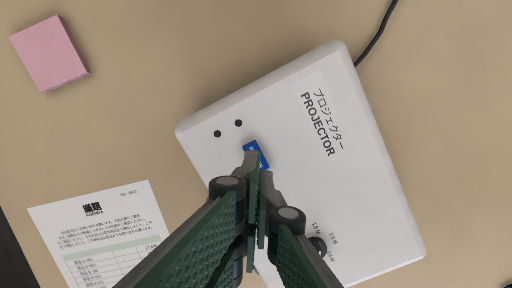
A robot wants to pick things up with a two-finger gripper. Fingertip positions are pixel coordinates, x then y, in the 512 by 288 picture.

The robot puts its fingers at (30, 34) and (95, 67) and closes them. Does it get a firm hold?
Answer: No

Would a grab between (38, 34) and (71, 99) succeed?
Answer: No

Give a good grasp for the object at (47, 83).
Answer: [[37, 21], [73, 86]]

